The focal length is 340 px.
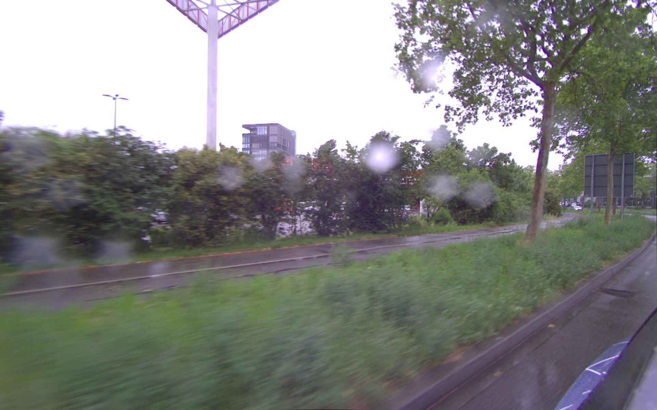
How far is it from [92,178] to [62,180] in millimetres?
971

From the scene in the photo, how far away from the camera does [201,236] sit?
10.2 m

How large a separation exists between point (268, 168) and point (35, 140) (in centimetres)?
610

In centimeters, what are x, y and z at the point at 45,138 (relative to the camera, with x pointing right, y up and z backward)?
(-665, 144, -811)

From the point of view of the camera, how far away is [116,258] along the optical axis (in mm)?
8205

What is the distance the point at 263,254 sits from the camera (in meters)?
9.81

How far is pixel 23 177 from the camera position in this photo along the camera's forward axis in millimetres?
7022

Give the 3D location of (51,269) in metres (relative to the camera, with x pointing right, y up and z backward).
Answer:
(-5.89, -1.42, -7.34)

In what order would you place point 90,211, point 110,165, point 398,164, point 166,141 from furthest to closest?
1. point 398,164
2. point 166,141
3. point 110,165
4. point 90,211

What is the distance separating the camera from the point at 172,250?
32.9ft

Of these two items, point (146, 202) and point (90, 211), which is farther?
point (146, 202)

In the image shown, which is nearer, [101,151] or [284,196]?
[101,151]

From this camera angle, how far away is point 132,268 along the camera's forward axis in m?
8.97

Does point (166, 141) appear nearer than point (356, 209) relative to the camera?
Yes

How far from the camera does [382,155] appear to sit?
15.7m

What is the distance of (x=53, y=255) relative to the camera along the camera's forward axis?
26.1ft

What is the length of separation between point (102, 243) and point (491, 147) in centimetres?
3984

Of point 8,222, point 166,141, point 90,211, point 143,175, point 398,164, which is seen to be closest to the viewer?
point 8,222

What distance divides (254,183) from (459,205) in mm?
18521

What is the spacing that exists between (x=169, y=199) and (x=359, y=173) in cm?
887

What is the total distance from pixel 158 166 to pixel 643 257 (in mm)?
14282

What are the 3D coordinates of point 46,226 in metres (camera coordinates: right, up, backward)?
(-6.46, -0.57, -7.91)

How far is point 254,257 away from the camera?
8.98 metres
